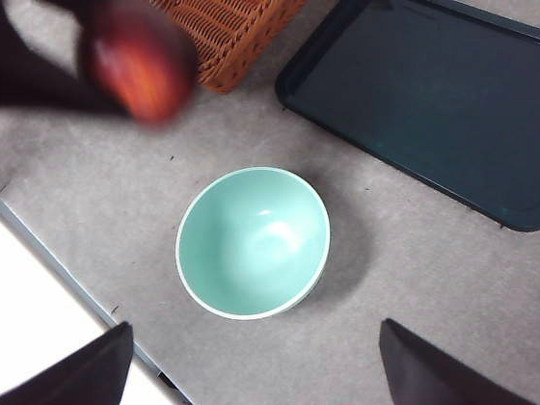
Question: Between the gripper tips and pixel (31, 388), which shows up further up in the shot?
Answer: the gripper tips

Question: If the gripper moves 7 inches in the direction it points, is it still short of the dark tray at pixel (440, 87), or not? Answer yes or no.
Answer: yes

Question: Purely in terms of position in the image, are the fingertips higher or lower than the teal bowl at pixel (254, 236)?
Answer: lower

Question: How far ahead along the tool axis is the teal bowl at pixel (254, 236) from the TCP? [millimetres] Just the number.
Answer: 251

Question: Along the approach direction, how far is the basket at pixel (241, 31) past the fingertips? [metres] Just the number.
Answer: 0.320

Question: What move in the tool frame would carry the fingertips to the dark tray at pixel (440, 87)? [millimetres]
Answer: right 157; up 51; forward 290

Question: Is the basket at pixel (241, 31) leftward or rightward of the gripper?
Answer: left

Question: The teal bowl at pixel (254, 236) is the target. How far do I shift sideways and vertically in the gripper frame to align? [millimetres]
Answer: left 2; down 72

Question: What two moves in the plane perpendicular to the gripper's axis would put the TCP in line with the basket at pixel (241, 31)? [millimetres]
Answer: left 13; up 96

